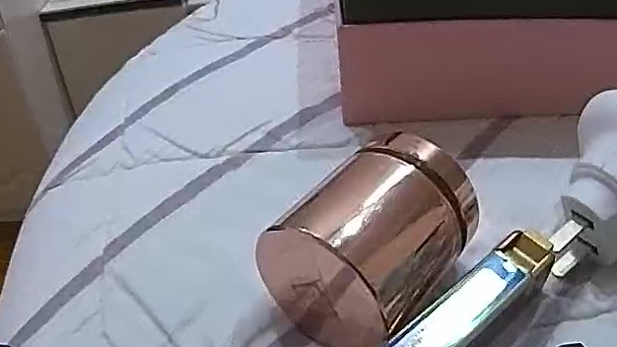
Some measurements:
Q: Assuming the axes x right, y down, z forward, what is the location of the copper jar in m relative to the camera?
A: 0.019, 0.020, 0.148
